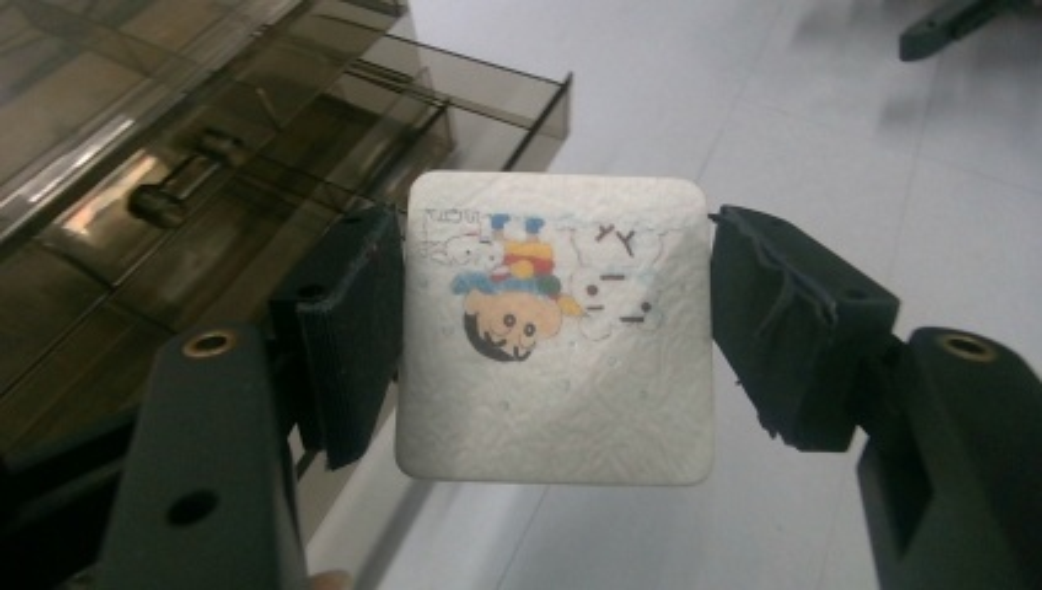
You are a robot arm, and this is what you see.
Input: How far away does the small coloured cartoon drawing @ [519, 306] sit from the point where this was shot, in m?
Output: Around 0.088 m.
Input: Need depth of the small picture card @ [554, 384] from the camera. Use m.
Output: I'd say 0.086 m.
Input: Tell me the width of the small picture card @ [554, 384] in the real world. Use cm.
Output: Maybe 5.0 cm.
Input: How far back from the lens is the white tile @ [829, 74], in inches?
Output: That's 11.7 in.
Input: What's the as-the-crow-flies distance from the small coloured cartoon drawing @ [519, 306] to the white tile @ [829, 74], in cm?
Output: Roughly 30.1 cm in a straight line.
